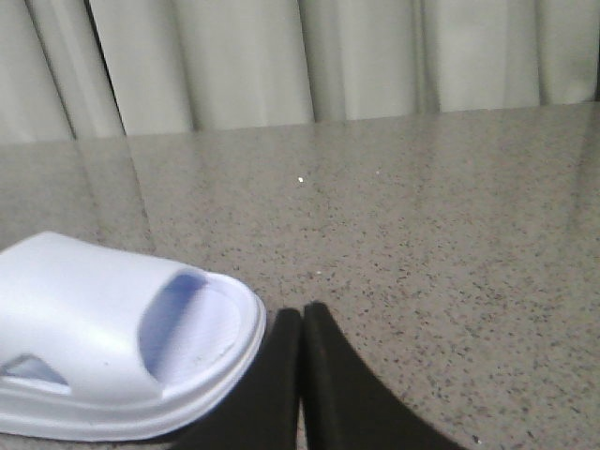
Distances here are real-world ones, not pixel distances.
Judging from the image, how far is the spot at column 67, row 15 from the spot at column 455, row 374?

60.5cm

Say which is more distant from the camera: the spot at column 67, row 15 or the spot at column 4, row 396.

The spot at column 67, row 15

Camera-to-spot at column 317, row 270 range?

29.2cm

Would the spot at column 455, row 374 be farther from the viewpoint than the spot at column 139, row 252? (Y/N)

N

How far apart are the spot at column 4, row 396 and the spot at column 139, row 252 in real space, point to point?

15.1cm

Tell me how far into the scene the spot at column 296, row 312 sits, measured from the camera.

11.0cm

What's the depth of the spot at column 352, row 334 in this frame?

23.5cm

